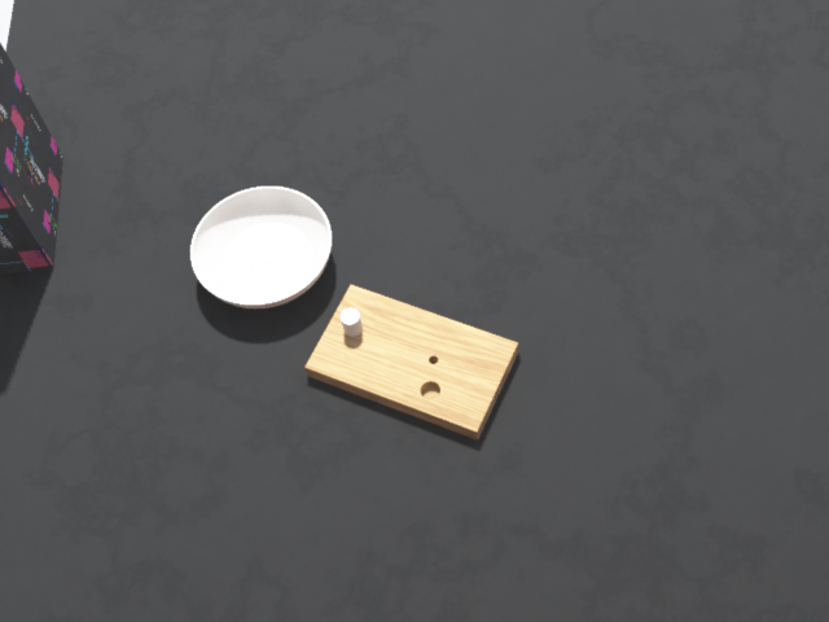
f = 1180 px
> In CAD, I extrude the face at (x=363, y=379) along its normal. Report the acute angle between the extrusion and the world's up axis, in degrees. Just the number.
0
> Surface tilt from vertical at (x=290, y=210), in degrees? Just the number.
41
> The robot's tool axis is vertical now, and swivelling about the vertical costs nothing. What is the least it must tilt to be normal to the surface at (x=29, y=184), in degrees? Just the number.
90
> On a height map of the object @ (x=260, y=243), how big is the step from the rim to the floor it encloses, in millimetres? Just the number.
29
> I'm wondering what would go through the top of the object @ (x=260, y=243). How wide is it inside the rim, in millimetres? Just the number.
123
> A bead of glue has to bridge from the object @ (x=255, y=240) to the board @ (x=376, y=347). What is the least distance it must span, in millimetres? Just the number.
27
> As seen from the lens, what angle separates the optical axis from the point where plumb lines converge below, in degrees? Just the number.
31
